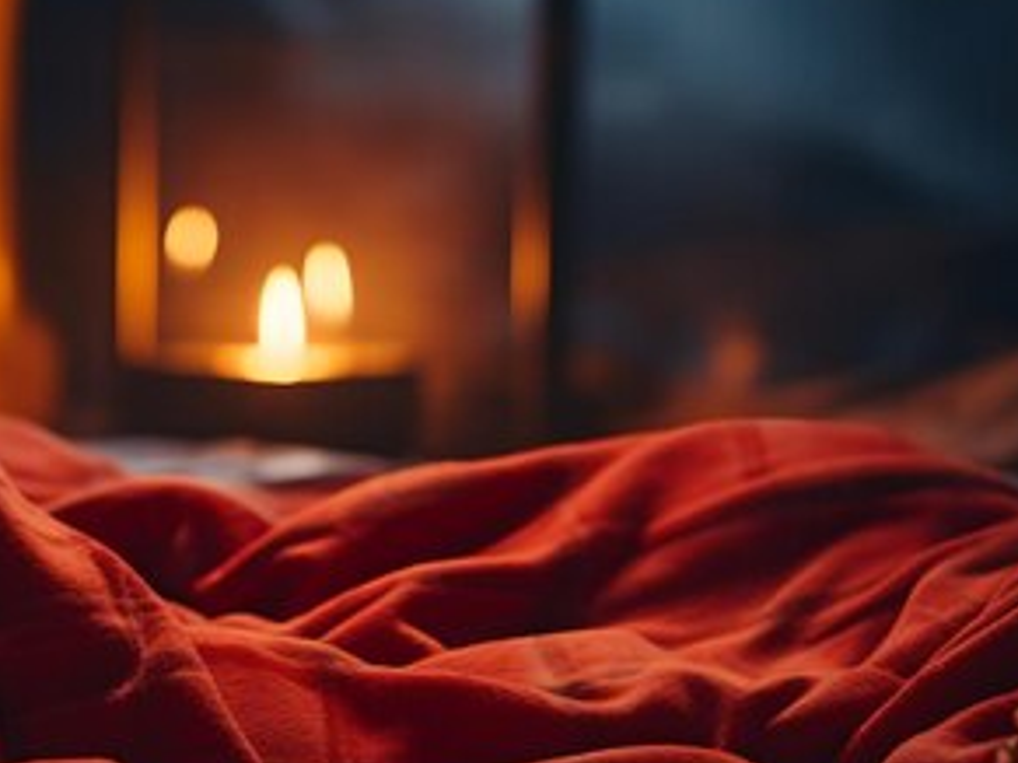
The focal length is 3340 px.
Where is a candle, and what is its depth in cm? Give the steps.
Pixel: (278, 362)
Opposite edges: (127, 362), (414, 393)
Apparent size = sqrt((414 - 127)^2 + (393 - 362)^2) = 289 px
True size ≈ 12.0 cm
Depth = focal length * true size / apparent size = 3340 * 12.0 / 289 = 138.7 cm
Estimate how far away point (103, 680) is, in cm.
88.4
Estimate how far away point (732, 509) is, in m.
0.958
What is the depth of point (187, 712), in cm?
87.2
